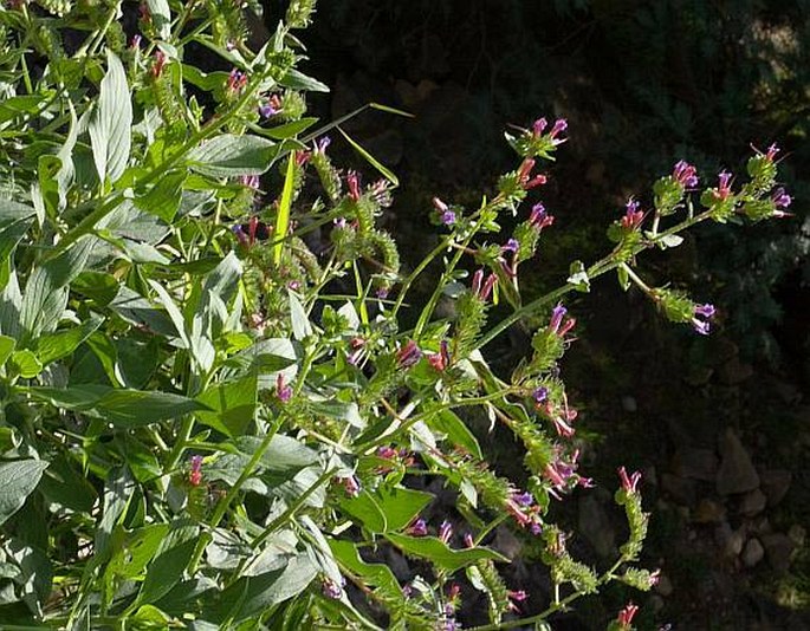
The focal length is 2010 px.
true width of the lance-shaped leaf at (111,122) = 1.9 centimeters
width of the cluster of buds at (564,474) in scene = 1.7 centimeters
the lance-shaped leaf at (111,122) maximum length = 5.9 centimeters
